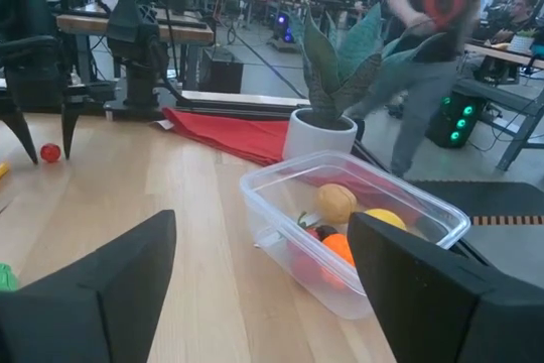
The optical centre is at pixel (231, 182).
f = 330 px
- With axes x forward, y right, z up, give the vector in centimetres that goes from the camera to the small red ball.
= (43.3, -23.9, 3.6)
